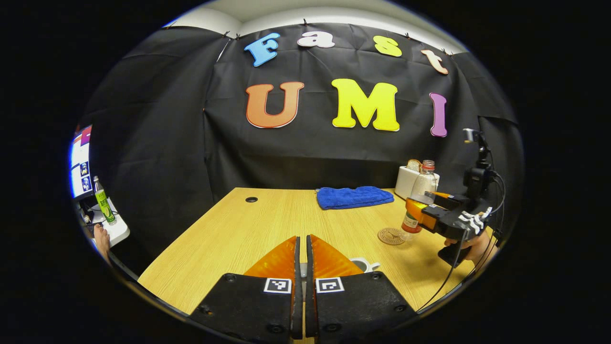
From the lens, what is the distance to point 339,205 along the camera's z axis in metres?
0.549

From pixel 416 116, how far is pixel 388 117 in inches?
6.95

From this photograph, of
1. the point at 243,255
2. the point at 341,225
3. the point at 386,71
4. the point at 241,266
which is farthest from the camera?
the point at 386,71

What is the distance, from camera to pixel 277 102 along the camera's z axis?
0.669 m

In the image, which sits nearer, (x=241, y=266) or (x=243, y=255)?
(x=241, y=266)

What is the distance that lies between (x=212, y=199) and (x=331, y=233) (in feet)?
2.370

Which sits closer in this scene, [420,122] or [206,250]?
[206,250]

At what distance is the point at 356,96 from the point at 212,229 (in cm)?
83.4

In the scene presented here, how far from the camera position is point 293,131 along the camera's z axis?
0.681m

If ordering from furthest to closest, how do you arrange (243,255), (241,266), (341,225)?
(341,225)
(243,255)
(241,266)

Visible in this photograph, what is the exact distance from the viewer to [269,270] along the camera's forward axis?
0.271 ft

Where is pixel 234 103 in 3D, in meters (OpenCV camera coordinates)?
(-0.374, -0.434, 0.674)

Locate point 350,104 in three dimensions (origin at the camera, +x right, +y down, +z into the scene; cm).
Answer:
(21.9, -37.8, 62.3)

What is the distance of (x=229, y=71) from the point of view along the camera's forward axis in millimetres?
633

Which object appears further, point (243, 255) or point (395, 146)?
point (395, 146)

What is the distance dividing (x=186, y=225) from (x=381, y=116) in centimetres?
119.2

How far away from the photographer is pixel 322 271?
3.26 inches

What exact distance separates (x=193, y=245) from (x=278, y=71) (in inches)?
36.62

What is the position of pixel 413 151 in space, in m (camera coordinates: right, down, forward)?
(0.560, -0.140, 0.629)

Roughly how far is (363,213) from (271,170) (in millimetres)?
472

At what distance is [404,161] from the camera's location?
64.9cm

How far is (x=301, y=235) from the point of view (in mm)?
387

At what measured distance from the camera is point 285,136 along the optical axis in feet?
2.255
